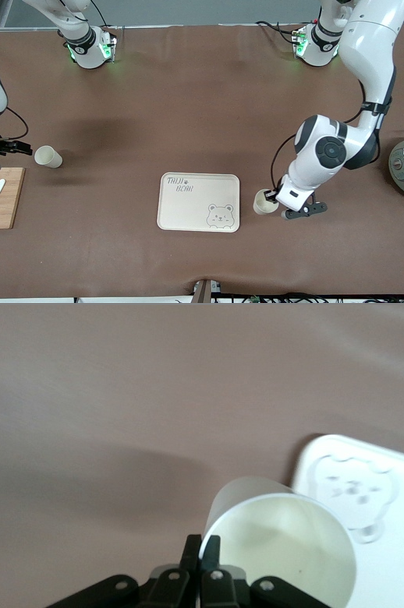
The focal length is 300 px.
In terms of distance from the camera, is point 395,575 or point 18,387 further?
point 395,575

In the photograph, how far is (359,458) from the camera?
0.999 ft

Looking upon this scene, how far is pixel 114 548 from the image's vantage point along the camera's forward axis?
298mm

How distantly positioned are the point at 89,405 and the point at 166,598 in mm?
226

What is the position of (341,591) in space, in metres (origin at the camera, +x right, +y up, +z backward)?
(0.074, -0.071, -0.155)

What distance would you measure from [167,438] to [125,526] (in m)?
0.094

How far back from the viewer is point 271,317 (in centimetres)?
29.1

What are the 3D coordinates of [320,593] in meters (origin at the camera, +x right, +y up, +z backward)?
(0.066, -0.077, -0.165)

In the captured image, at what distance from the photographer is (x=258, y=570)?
0.652ft

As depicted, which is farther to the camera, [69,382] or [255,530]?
[69,382]

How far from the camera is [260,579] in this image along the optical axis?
4.52 inches

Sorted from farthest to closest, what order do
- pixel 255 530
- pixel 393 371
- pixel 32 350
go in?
pixel 393 371
pixel 32 350
pixel 255 530

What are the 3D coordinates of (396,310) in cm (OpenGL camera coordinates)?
(20.5, 15.4, -29.9)

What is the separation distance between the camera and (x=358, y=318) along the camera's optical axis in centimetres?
29.7

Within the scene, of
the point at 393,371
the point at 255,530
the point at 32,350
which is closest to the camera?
the point at 255,530

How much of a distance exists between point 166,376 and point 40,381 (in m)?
0.113

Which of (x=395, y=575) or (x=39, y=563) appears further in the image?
(x=395, y=575)

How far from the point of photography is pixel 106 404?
287 mm

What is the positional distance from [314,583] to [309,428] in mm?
172

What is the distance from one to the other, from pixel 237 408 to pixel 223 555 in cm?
14.7

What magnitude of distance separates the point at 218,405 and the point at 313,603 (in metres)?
0.219

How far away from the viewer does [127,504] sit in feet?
0.970

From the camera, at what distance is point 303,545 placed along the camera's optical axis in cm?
18.8
